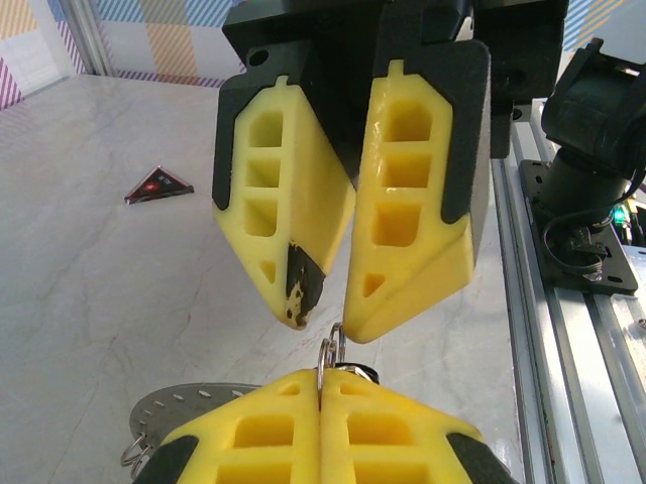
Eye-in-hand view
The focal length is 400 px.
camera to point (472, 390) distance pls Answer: approximately 0.257 metres
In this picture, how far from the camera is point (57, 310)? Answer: approximately 0.307 metres
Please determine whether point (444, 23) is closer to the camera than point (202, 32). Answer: yes
